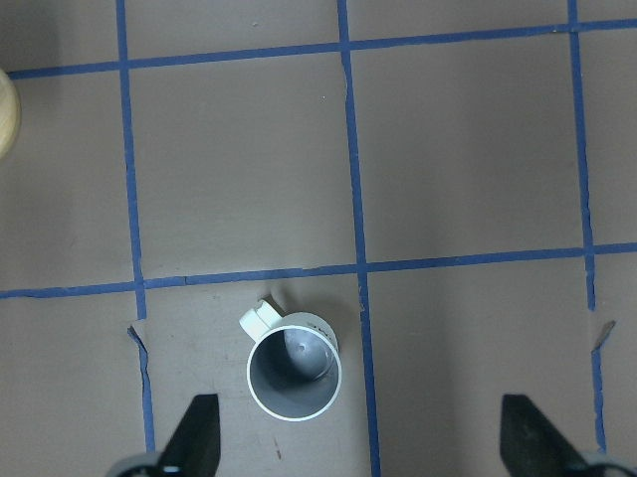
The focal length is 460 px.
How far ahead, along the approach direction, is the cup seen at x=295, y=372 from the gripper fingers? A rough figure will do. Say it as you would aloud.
Thirteen inches
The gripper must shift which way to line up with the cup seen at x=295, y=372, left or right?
Left
